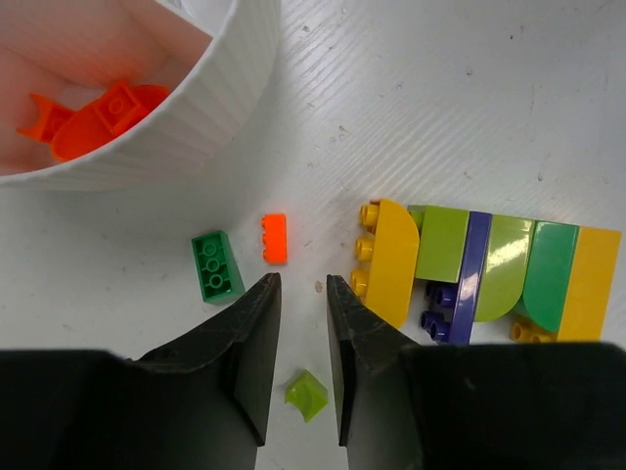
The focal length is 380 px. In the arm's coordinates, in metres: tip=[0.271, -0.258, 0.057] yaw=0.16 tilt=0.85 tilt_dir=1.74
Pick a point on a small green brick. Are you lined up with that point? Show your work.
Small green brick: pixel (218, 271)
Going straight down, the gripper lands at: (304, 269)
Error right in the picture ≈ -0.041 m
Error up in the picture ≈ -0.001 m
Picture right, in the arm's axes = (cos(yaw), sin(yaw)) = (cos(0.16), sin(0.16)) = (0.987, 0.159)
Picture up, in the arm's axes = (-sin(yaw), cos(yaw)) = (-0.159, 0.987)
Move = error right × picture right + error up × picture up = -0.041 × (0.987, 0.159) + (-0.001) × (-0.159, 0.987) = (-0.040, -0.008) m
New position = tip + move = (0.271, -0.258) + (-0.040, -0.008) = (0.231, -0.266) m
Distance to move = √((-0.040)² + (-0.008)²) = 0.041 m
Lined up (within 0.02 m)? 0.041 ≥ 0.02, so no
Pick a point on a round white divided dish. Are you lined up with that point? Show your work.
Round white divided dish: pixel (216, 48)
Going straight down, the gripper lands at: (304, 269)
Error right in the picture ≈ -0.019 m
Error up in the picture ≈ 0.066 m
Picture right, in the arm's axes = (cos(yaw), sin(yaw)) = (cos(0.16), sin(0.16)) = (0.987, 0.159)
Picture up, in the arm's axes = (-sin(yaw), cos(yaw)) = (-0.159, 0.987)
Move = error right × picture right + error up × picture up = -0.019 × (0.987, 0.159) + 0.066 × (-0.159, 0.987) = (-0.029, 0.062) m
New position = tip + move = (0.271, -0.258) + (-0.029, 0.062) = (0.242, -0.196) m
Distance to move = √((-0.029)² + 0.062²) = 0.068 m
Lined up (within 0.02 m)? 0.068 ≥ 0.02, so no
